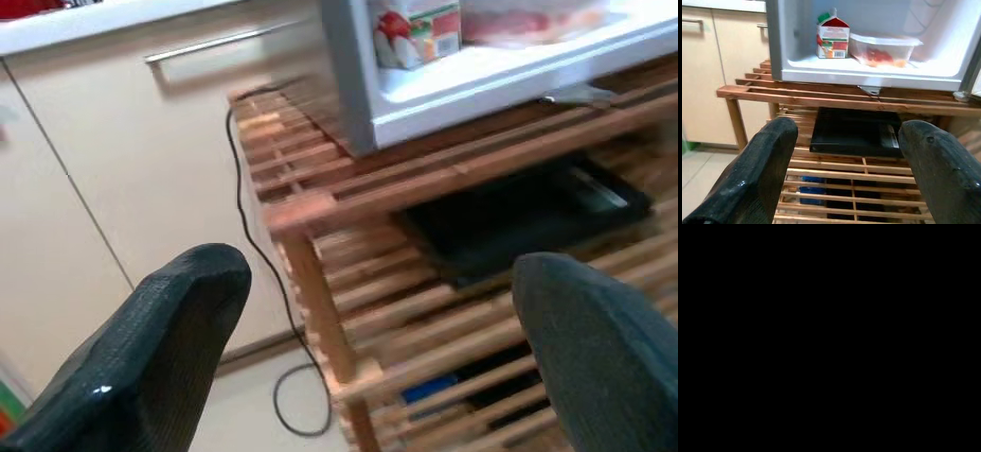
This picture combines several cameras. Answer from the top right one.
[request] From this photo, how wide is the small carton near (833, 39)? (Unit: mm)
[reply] Approximately 74 mm.
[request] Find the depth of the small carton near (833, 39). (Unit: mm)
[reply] Approximately 439 mm.
